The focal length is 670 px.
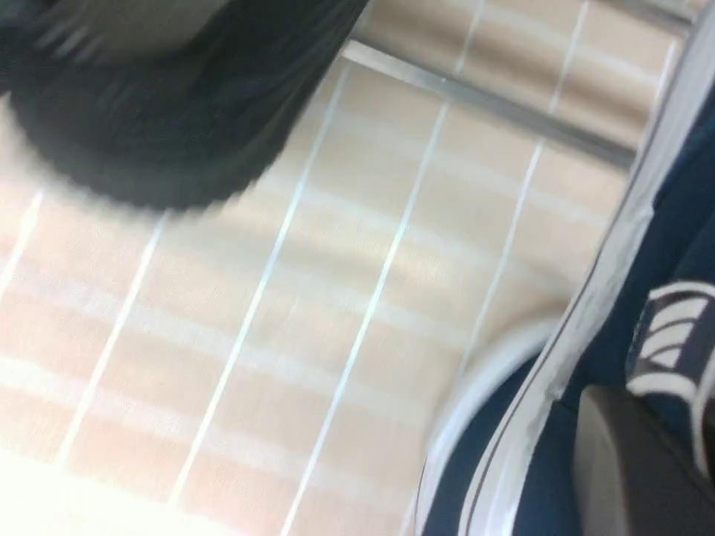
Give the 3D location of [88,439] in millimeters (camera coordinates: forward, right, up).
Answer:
(272, -108, -69)

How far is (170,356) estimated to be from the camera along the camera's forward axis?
0.920ft

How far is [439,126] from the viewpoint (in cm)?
31.2

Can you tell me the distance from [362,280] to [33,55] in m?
0.16

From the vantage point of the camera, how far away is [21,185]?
28.4 cm

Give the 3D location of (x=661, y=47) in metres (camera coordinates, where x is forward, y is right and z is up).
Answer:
(0.338, 0.151, 0.110)

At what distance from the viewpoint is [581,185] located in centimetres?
31.9

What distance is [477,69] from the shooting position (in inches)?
12.60

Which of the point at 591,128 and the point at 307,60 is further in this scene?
the point at 591,128

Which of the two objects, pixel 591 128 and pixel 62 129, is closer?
pixel 62 129

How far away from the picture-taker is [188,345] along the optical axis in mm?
282

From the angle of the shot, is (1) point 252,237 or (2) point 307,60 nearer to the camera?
(2) point 307,60

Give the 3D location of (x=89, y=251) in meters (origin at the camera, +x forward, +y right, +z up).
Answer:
(0.283, -0.112, 0.007)

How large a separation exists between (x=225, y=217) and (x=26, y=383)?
104 millimetres

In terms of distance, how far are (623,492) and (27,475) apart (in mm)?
251

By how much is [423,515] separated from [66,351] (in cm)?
16.3

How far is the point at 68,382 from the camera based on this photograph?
27.4 centimetres

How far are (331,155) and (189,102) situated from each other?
0.14 metres

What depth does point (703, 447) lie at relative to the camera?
0.321 ft

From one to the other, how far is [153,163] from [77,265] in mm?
124

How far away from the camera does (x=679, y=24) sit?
33.9cm
